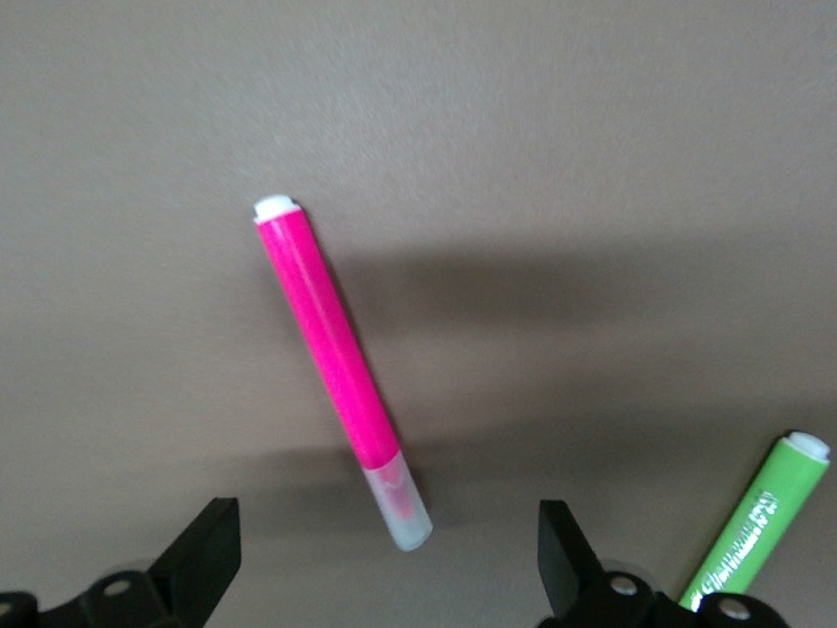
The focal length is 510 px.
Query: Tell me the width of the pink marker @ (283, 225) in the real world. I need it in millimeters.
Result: 16
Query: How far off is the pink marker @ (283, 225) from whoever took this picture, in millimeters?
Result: 160
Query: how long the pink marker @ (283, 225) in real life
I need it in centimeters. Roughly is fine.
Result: 14
